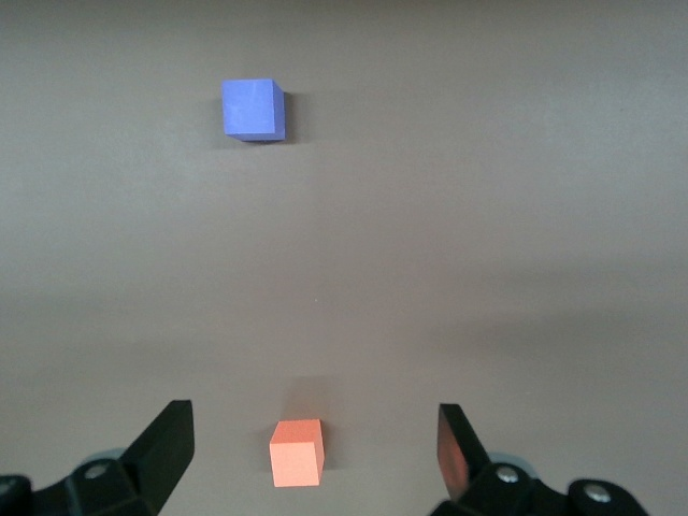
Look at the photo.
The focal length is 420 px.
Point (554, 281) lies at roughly fifty-five centimetres from the camera.
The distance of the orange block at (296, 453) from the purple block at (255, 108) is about forty-three centimetres.
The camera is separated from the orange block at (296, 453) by fifty-four centimetres.
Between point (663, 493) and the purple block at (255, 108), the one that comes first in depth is the purple block at (255, 108).
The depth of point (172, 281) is fifty-eight centimetres.
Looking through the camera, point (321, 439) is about sixty centimetres away.
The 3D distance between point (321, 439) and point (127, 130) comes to fifty centimetres.
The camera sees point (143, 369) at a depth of sixty centimetres.
